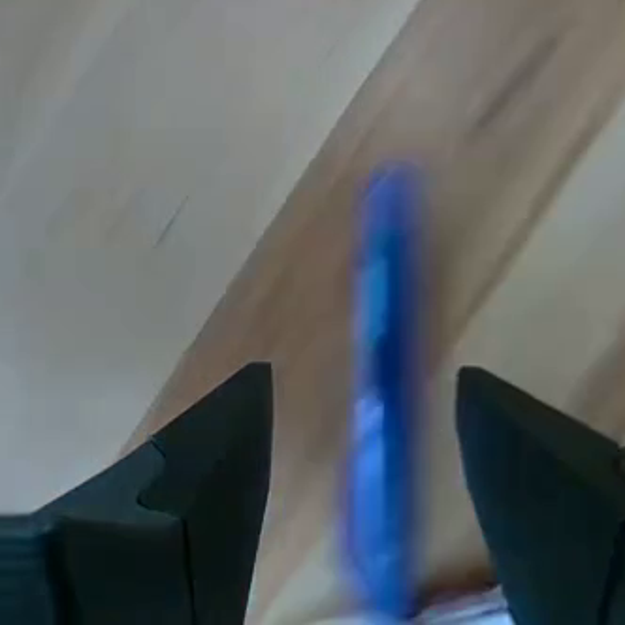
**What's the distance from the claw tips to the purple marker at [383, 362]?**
1.0 cm

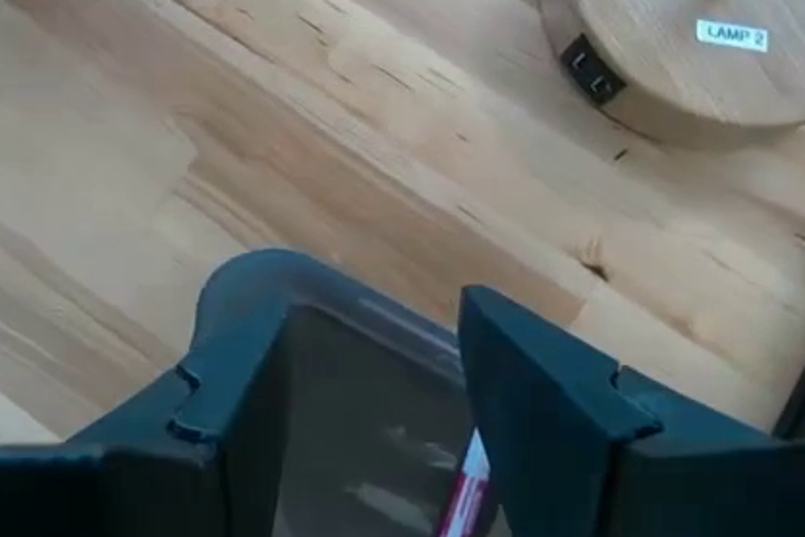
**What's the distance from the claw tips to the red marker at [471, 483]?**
16.7 cm

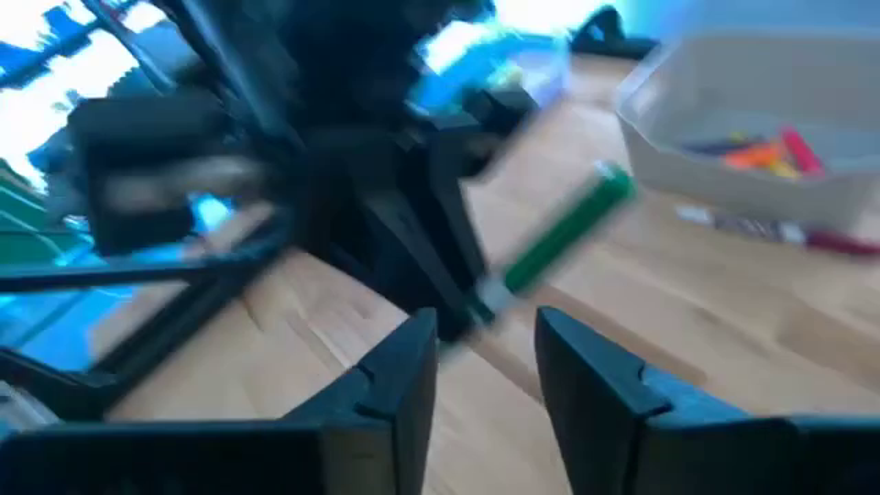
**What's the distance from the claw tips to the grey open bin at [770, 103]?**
43.8 cm

